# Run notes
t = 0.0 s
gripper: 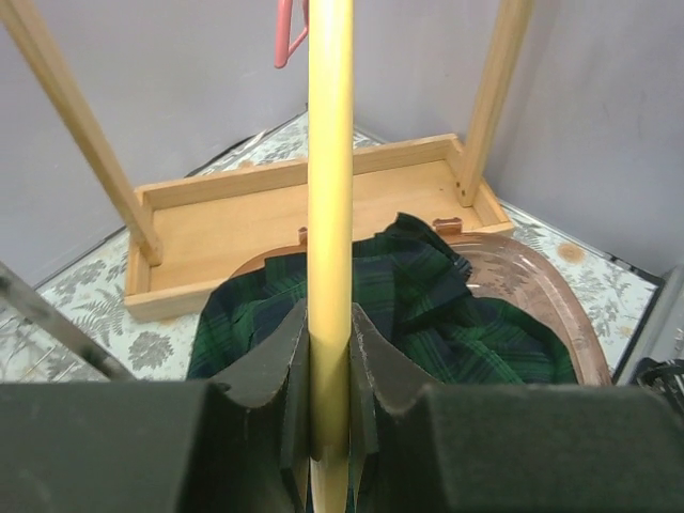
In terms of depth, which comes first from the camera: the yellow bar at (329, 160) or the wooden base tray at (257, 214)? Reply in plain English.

Looks like the yellow bar.

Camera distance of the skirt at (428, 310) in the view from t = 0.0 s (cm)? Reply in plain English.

39.7 cm, roughly.

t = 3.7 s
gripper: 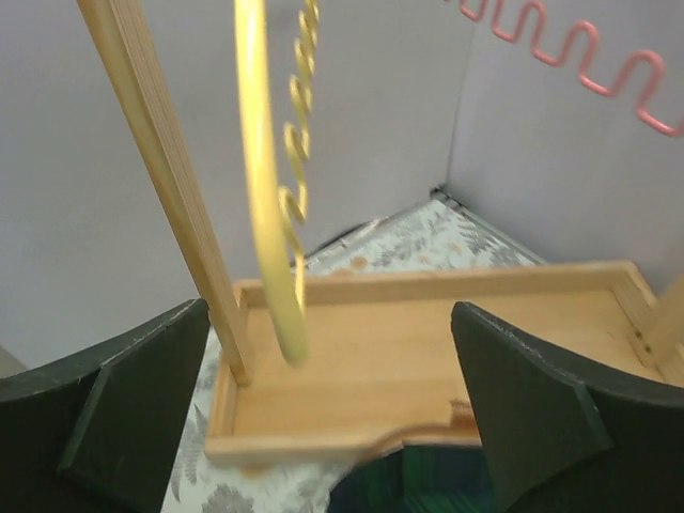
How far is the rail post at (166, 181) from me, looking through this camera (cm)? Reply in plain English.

Maybe 30.3 cm.

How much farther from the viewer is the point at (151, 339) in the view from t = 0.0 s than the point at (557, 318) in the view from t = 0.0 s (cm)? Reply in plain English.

9.6 cm, approximately.

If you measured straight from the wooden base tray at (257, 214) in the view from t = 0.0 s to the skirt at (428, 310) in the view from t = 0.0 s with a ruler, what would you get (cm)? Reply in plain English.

~40.3 cm

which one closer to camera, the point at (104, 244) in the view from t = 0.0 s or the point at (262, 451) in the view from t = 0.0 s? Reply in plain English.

It looks like the point at (262, 451) in the view from t = 0.0 s is nearer.

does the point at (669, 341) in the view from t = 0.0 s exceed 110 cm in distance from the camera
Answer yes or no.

No

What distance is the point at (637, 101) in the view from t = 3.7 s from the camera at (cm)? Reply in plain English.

It's about 48.8 cm away.

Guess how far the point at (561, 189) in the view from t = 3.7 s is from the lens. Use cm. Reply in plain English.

The point at (561, 189) in the view from t = 3.7 s sits about 62.2 cm away.

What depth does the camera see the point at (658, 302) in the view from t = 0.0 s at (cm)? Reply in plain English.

I'd estimate 60.1 cm.

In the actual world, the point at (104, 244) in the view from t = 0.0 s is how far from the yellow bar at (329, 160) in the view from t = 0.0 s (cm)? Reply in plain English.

Roughly 71.1 cm.

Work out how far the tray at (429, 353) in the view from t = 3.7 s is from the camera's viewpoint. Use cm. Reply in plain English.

Roughly 55.5 cm from the viewpoint.

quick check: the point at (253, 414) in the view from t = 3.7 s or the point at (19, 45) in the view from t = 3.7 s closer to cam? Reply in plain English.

The nearer one is the point at (19, 45) in the view from t = 3.7 s.

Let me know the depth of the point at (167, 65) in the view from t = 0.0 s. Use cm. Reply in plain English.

Maybe 66.4 cm.

